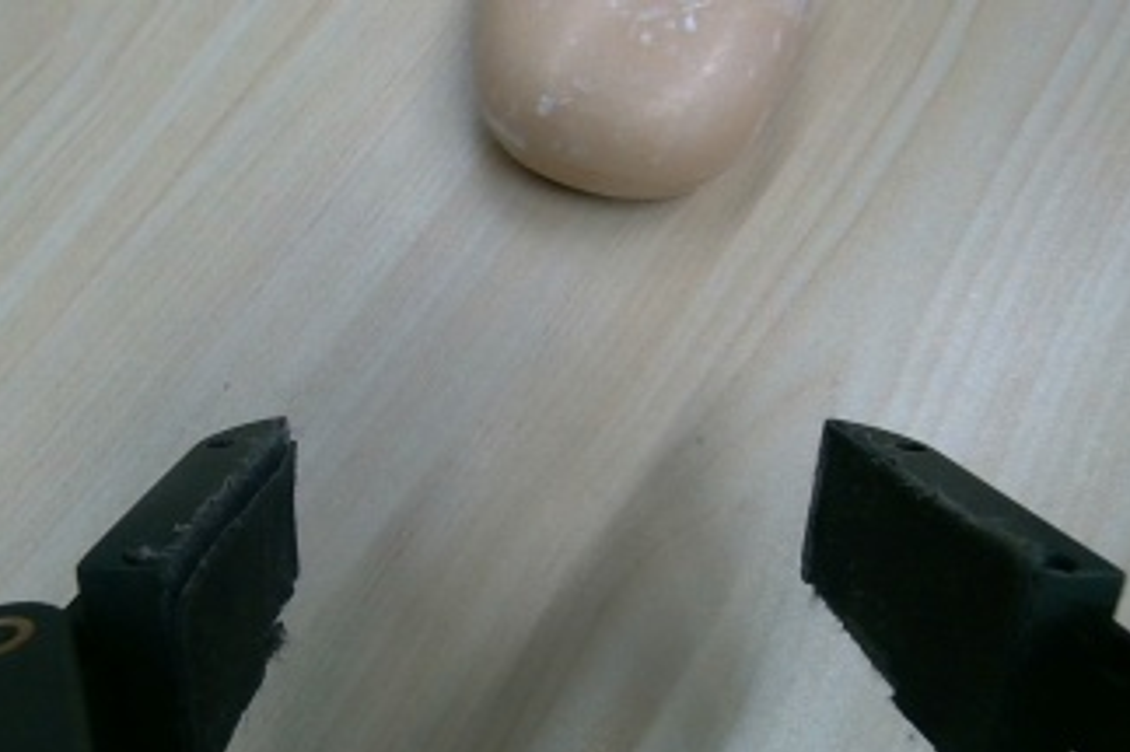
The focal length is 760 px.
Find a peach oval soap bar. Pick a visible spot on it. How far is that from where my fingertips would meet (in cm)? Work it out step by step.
Where the fingertips would meet: at (555, 463), depth ≈ 11.2 cm
Peach oval soap bar: at (627, 85), depth ≈ 12.1 cm
Ahead = object depth - fingertip depth = 12.1 - 11.2 = 0.9 cm
Right of the fingertips ≈ 1.3 cm
Down from the fingertips ≈ -6.0 cm
Total distance = sqrt(ahead^2 + right^2 + down^2) = sqrt(0.9^2 + 1.3^2 + (-6.0)^2) = 6.2 cm
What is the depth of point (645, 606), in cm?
12.6
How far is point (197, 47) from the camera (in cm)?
15.0
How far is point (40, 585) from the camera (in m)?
0.13
